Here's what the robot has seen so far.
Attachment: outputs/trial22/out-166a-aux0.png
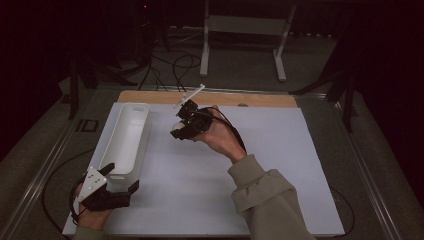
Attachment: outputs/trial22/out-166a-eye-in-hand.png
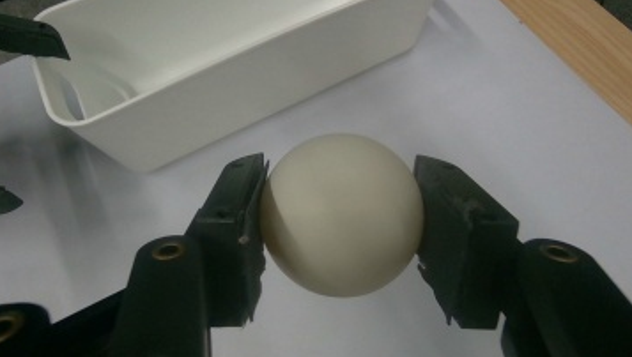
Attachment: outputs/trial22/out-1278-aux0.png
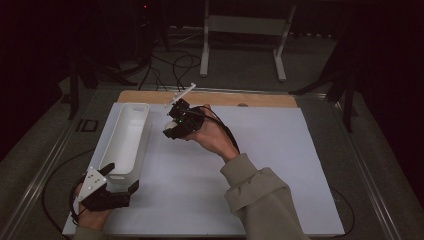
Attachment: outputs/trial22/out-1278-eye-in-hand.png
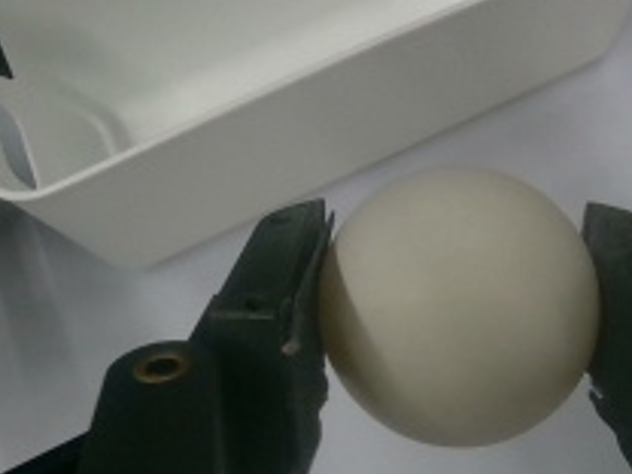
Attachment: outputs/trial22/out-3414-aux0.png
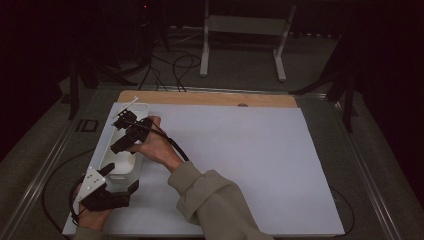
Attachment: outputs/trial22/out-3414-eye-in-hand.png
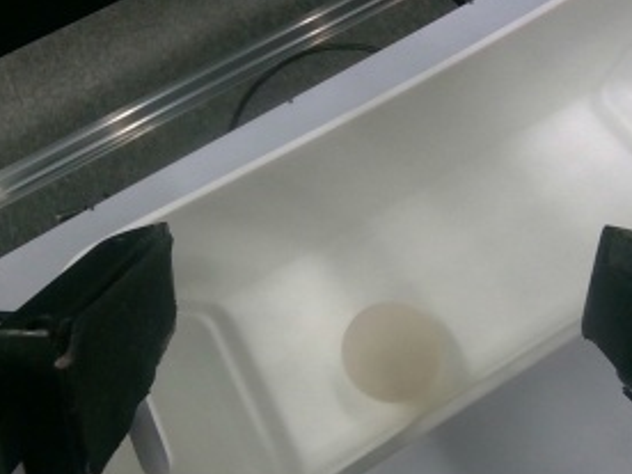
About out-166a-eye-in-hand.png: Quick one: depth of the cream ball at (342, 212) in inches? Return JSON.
{"answer_in": 3.4}
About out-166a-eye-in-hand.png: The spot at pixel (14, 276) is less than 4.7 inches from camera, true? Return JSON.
{"answer": false}
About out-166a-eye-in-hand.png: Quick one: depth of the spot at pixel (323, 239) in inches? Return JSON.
{"answer_in": 3.3}
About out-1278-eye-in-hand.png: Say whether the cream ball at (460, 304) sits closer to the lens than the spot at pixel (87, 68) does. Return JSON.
{"answer": true}
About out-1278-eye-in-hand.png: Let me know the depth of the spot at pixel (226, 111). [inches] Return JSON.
{"answer_in": 8.7}
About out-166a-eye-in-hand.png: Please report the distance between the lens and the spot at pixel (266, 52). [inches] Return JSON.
{"answer_in": 9.3}
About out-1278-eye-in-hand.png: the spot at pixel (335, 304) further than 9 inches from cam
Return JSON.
{"answer": false}
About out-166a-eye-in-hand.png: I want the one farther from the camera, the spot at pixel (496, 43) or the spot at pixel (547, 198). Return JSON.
{"answer": "spot at pixel (496, 43)"}
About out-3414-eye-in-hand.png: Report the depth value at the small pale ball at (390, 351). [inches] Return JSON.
{"answer_in": 9.0}
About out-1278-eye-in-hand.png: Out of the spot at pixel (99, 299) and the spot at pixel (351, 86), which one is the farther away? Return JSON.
{"answer": "spot at pixel (99, 299)"}
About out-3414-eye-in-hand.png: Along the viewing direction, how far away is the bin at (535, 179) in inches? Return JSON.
{"answer_in": 9.6}
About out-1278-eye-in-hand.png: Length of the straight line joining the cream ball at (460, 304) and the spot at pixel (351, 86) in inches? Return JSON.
{"answer_in": 6.7}
